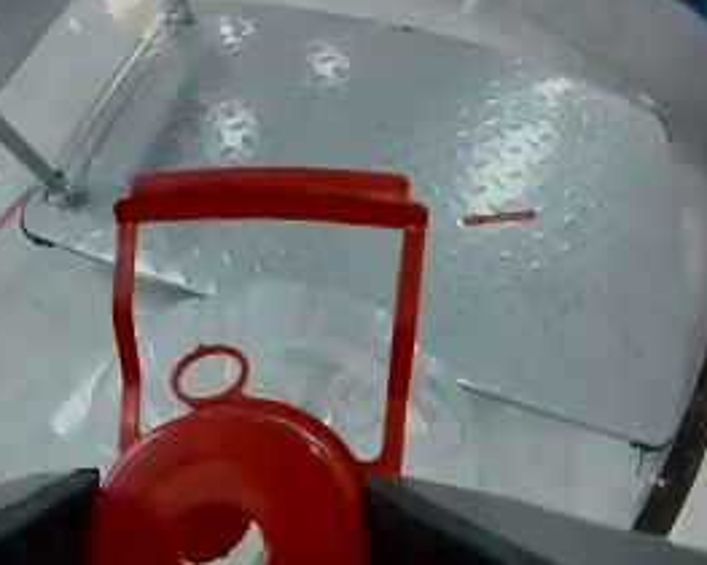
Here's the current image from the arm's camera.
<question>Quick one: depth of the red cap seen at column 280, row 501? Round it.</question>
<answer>8 cm</answer>
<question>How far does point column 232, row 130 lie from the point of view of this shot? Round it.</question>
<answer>61 cm</answer>
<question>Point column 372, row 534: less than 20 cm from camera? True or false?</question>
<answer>true</answer>
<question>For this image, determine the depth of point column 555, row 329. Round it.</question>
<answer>56 cm</answer>
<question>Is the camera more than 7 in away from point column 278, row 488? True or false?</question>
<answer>false</answer>
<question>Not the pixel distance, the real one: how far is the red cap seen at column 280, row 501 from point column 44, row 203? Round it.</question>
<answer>69 cm</answer>
